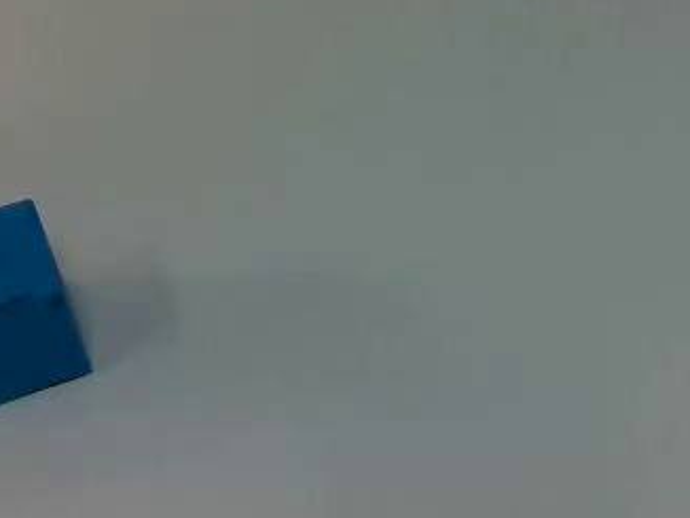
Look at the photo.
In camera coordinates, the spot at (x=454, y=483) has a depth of 442 mm.
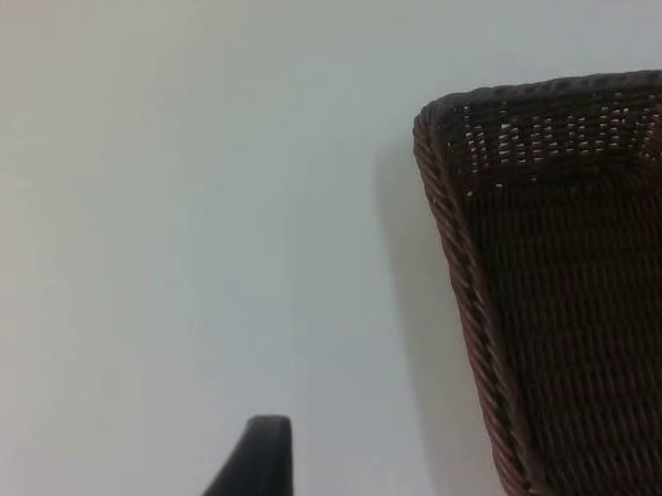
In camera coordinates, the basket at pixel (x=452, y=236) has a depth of 437 mm.
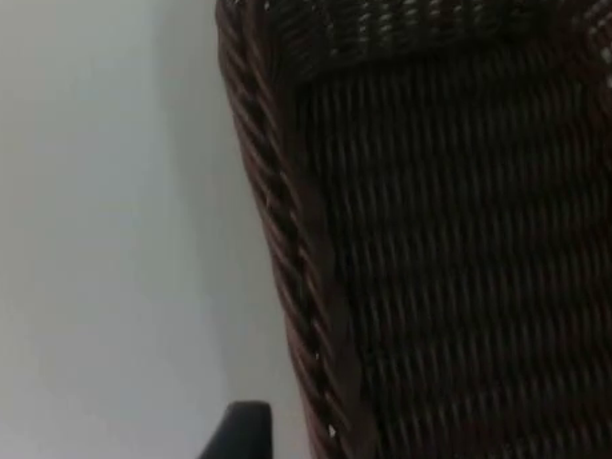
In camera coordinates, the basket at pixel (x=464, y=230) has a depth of 341 mm.
